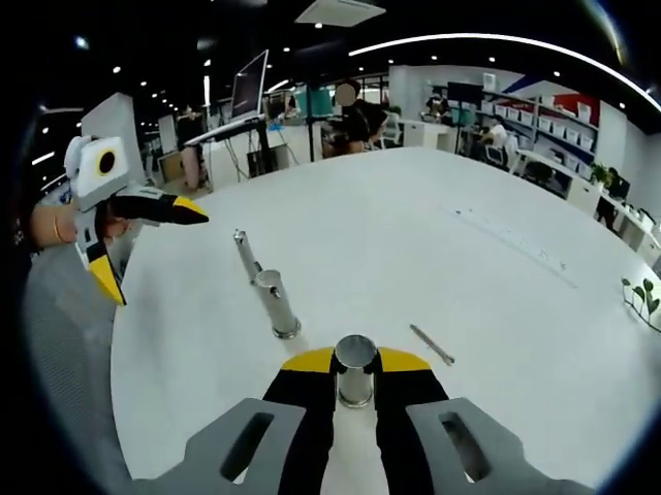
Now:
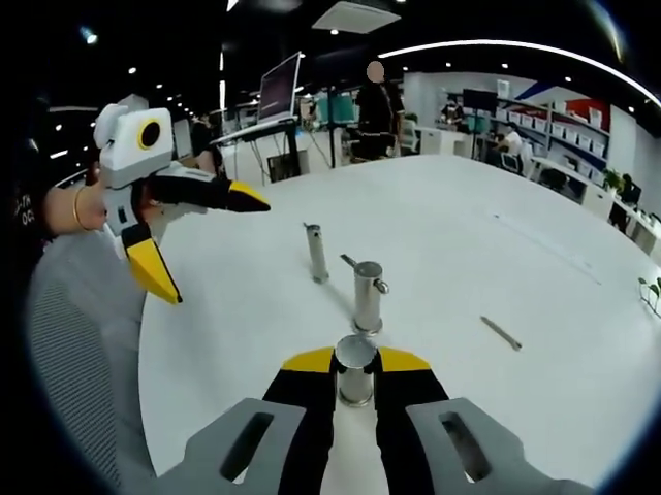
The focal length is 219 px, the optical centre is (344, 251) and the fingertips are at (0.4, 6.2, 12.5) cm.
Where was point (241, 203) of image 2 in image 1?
[184, 216]
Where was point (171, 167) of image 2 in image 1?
[129, 186]
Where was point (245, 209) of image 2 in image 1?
[188, 222]
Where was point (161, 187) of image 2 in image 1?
[121, 205]
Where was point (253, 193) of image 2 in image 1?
[194, 207]
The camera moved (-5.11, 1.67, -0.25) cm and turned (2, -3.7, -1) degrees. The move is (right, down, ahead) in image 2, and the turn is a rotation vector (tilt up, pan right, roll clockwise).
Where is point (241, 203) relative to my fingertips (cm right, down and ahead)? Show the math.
Same point in image 1: (184, 216)
Lens distortion: too large to triangulate
Depth by eye: about 19.7 cm
Right of the camera: about -10.3 cm
Down from the camera: about -4.8 cm
From the fingertips = (right, down, depth) - fingertips = (-10.3, -4.8, 19.7) - (0.4, 6.2, 12.5) = (-10.7, -11.0, 7.2) cm
Would the fingertips close on that exact spot? no
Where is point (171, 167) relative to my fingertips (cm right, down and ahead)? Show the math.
Same point in image 1: (129, 186)
Lens distortion: too large to triangulate
Depth by eye: about 16.4 cm
Right of the camera: about -18.1 cm
Down from the camera: about -8.9 cm
From the fingertips = (right, down, depth) - fingertips = (-18.1, -8.9, 16.4) - (0.4, 6.2, 12.5) = (-18.5, -15.1, 3.9) cm
Would the fingertips close on that exact spot? no
